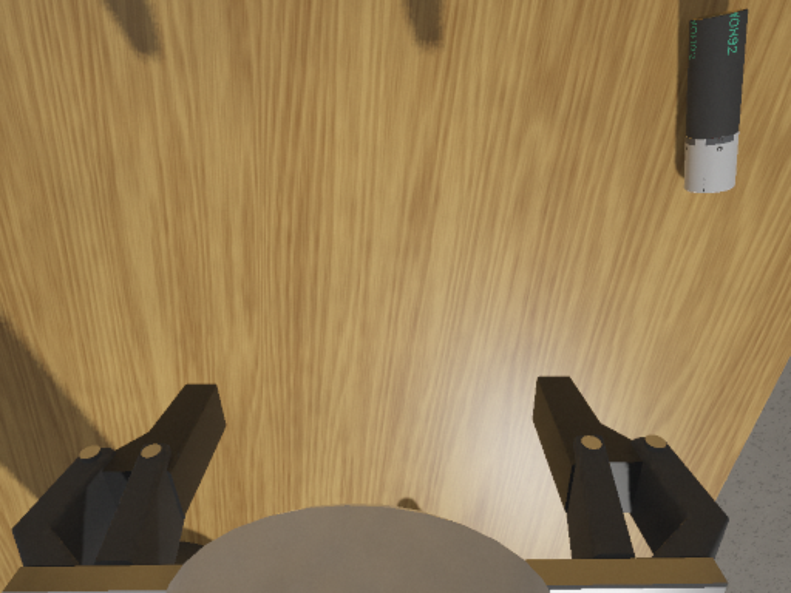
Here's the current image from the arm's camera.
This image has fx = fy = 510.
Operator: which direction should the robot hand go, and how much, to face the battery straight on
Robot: Right 125 mm; up 78 mm
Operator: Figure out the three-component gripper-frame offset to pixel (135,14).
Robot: Left 96 mm; up 107 mm; forward 101 mm
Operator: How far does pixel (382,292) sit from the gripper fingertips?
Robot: ~99 mm
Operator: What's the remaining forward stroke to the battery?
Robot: ~82 mm
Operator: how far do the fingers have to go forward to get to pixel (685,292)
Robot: ~97 mm
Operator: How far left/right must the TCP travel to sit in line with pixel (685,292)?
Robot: Right 144 mm
